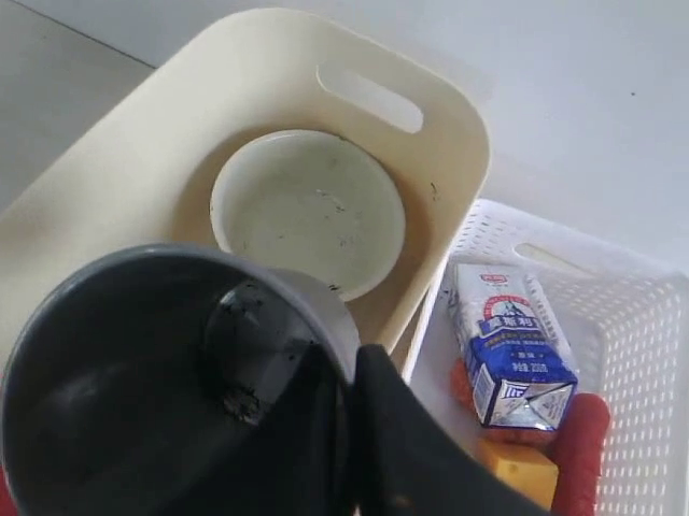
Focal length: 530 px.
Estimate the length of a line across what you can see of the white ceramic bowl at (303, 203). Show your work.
Real span ≈ 12.4 cm
Edge pixels: (222, 168), (401, 244)
Span in the image = sqrt((401 - 222)^2 + (244 - 168)^2) = 194 px
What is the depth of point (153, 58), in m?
0.45
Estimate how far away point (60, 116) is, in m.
0.44
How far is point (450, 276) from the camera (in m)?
0.37
